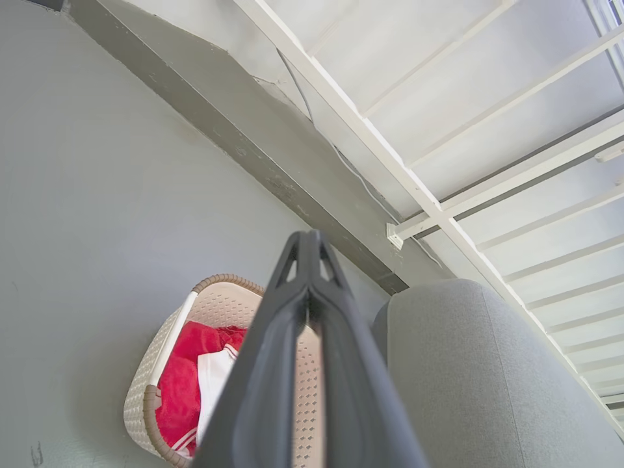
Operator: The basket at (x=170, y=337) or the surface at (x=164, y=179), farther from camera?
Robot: The surface at (x=164, y=179)
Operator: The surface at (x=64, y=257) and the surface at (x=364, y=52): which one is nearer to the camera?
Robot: The surface at (x=64, y=257)
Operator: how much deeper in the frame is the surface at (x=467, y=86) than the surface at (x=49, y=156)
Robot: About 400 mm
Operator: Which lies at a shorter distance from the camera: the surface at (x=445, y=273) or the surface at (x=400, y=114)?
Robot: The surface at (x=400, y=114)
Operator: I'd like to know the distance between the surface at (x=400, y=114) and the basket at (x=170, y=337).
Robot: About 867 mm
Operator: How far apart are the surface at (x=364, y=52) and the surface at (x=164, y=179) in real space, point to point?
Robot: About 648 mm
